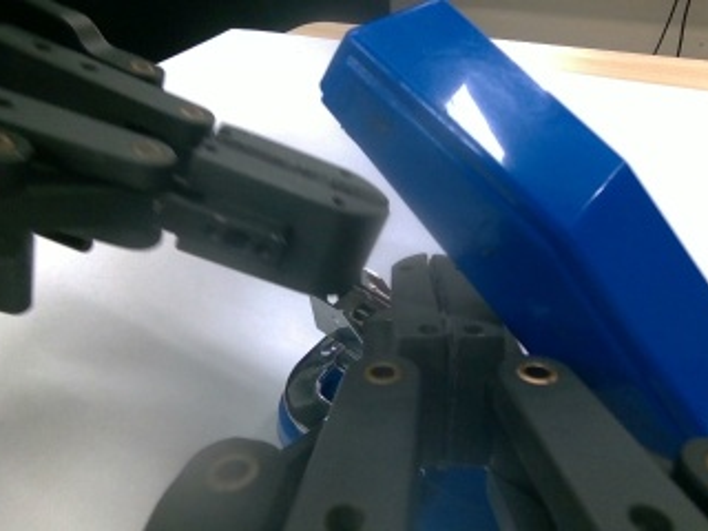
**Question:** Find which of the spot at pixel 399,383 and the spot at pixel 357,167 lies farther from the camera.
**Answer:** The spot at pixel 357,167.

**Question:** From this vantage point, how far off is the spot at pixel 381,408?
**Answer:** About 6.0 cm.

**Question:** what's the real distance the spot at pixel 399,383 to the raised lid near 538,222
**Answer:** About 3.4 cm.

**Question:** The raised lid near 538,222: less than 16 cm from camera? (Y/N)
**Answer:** Y.

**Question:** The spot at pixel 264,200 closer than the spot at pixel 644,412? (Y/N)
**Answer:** N.

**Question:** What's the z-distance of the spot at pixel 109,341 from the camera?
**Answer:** About 17.8 cm.

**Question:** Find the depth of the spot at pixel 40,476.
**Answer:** About 14.2 cm.

